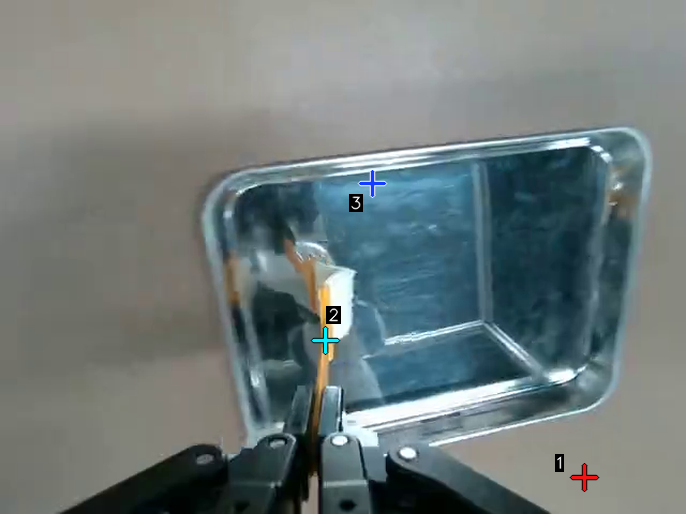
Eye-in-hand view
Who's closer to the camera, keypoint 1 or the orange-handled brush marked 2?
The orange-handled brush marked 2

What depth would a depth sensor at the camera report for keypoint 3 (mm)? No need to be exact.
245 mm

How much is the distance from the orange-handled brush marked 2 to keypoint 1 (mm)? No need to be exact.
331 mm

